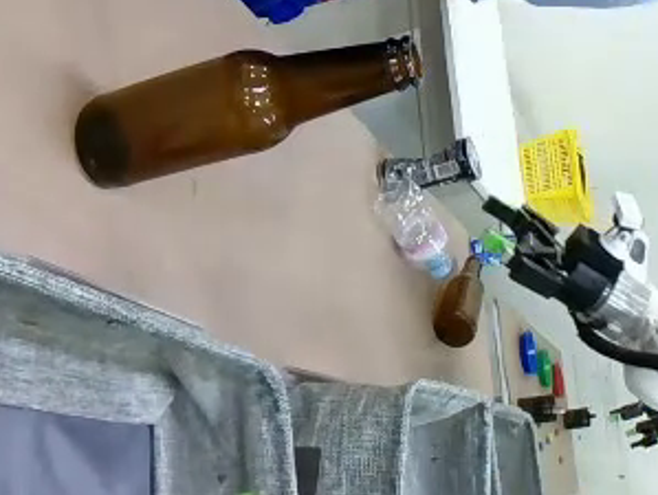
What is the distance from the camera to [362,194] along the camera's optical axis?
32.90 inches

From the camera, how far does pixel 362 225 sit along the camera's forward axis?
0.818 meters

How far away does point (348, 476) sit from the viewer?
1.586ft

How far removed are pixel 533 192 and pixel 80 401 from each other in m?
2.042

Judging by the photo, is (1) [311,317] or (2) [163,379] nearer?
(2) [163,379]

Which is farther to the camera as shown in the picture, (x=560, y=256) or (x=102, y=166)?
(x=560, y=256)

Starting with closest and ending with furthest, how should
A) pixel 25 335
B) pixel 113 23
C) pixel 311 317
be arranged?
pixel 25 335, pixel 113 23, pixel 311 317

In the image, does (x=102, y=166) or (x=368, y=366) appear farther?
(x=368, y=366)

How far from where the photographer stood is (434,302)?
101.6cm

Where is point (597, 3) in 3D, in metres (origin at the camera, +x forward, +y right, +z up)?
(1.138, 0.403, 0.383)

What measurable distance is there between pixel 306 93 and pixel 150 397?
0.186 meters

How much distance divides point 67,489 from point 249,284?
0.246 m

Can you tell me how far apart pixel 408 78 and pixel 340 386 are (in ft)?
0.748

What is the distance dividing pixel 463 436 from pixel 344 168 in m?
0.292

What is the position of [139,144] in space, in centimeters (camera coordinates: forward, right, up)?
(41.3, -10.1, 5.5)

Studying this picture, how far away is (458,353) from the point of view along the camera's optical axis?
1.080 metres

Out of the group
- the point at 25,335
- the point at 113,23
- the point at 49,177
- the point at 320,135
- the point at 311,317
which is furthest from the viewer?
the point at 320,135

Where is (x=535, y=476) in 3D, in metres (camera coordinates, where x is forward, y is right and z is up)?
(1.058, 0.285, -0.323)

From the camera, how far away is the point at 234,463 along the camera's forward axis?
449mm

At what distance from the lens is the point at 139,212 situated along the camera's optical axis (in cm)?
47.0

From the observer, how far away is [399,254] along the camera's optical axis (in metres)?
0.927

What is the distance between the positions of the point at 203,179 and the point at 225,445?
0.616ft

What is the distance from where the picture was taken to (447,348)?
1039 millimetres
